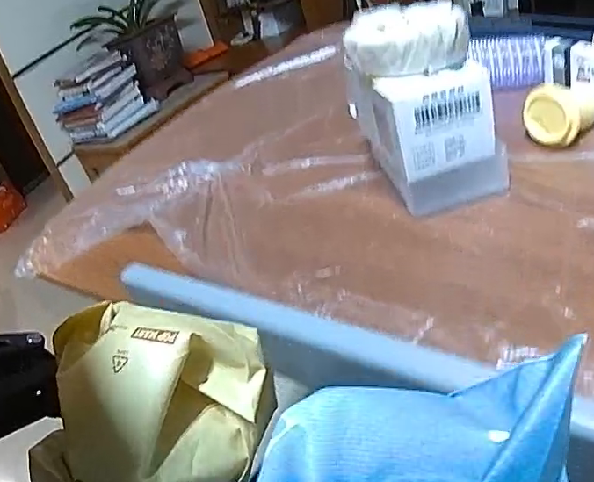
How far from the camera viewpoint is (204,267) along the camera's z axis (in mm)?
285

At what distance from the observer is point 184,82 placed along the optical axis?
1887 millimetres

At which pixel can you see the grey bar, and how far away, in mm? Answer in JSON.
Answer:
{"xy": [454, 371], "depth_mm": 162}

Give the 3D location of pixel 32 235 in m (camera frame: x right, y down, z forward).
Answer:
(-1.410, -0.115, 2.655)

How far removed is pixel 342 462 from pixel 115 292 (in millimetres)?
264

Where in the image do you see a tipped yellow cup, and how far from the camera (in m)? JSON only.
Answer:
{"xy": [561, 117], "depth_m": 0.274}

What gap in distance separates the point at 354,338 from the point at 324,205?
0.124 m

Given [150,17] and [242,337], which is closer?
[242,337]

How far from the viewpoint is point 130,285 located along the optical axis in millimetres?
272

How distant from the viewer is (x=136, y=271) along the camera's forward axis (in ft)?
0.895

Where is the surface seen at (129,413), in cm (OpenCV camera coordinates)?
(-5.0, 4.6, 14.6)

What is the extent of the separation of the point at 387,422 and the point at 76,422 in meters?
0.112

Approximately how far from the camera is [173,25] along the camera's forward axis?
5.910ft

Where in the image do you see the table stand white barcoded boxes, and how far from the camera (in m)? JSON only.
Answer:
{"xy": [445, 143], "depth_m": 0.236}

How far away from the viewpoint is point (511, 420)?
78 millimetres

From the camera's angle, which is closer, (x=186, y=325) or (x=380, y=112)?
(x=186, y=325)

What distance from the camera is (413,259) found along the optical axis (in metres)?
0.242

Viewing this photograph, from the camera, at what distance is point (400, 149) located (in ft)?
0.778

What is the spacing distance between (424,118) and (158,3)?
6.686ft

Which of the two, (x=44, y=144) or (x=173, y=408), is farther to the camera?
(x=44, y=144)

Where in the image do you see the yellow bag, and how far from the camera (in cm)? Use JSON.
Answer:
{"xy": [163, 405], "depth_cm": 14.7}
